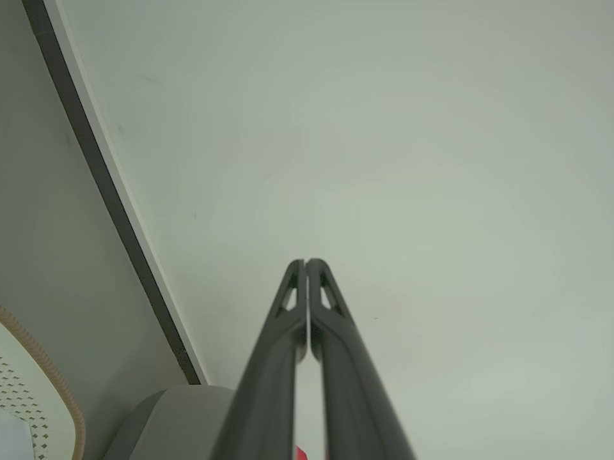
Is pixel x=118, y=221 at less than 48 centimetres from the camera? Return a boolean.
False

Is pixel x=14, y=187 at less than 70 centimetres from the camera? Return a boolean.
True

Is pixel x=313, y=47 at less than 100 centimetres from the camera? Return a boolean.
True

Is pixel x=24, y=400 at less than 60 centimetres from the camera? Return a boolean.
True

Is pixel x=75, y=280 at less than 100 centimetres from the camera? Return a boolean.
True

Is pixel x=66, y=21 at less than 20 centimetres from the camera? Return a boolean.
False

